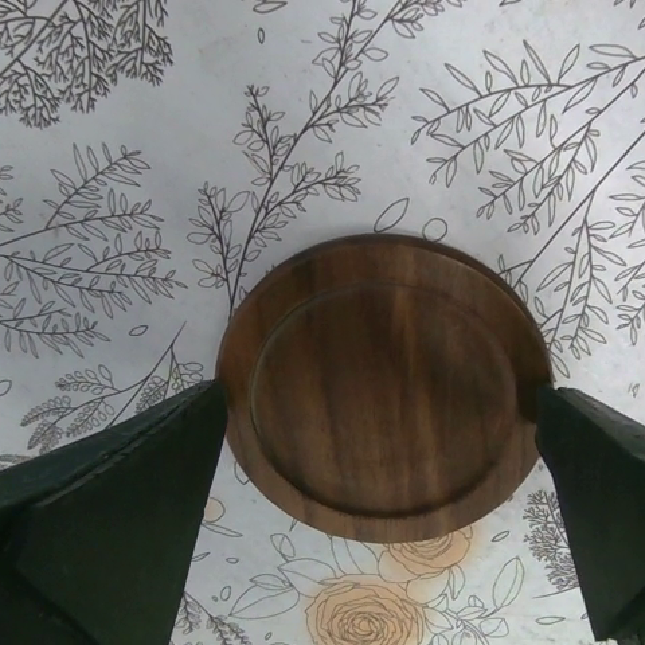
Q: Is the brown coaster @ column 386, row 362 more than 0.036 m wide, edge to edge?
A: yes
